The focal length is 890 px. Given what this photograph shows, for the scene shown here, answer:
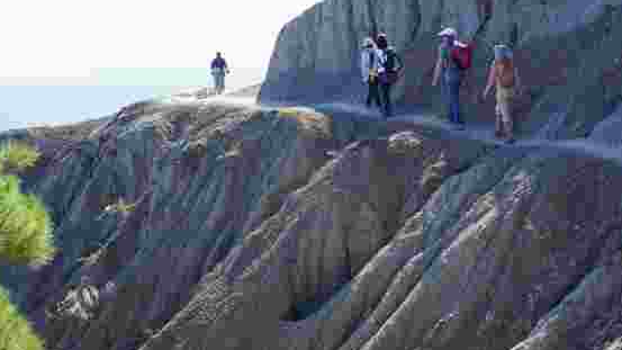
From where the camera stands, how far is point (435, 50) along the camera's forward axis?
2525 centimetres

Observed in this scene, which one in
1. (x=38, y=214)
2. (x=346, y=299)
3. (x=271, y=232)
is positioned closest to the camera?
(x=38, y=214)

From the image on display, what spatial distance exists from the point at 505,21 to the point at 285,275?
860 cm

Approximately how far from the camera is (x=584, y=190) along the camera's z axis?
15658 mm

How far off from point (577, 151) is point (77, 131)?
36312 mm

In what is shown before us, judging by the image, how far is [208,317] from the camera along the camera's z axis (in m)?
21.1

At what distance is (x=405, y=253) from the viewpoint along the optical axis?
18.2m

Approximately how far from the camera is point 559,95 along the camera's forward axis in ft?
64.6

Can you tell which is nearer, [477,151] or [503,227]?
[503,227]

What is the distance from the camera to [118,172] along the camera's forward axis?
35.3 meters

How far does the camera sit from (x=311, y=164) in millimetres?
24160

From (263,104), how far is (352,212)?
11968 mm

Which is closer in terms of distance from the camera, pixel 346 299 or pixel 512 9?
pixel 346 299

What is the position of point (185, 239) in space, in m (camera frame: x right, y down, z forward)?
(-3.77, 1.92, 26.29)

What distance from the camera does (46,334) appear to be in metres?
27.1

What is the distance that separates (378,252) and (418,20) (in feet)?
33.6

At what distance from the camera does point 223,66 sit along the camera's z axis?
3931cm

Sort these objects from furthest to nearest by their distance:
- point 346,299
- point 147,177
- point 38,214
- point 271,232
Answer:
point 147,177, point 271,232, point 346,299, point 38,214

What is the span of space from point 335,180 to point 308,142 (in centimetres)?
294

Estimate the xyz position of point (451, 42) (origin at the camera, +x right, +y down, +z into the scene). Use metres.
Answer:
(3.11, -2.96, 20.16)

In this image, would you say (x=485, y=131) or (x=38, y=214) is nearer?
(x=38, y=214)

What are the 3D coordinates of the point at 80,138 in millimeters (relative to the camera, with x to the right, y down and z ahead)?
(-11972, -1871, 45143)

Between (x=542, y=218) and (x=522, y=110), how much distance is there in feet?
17.7
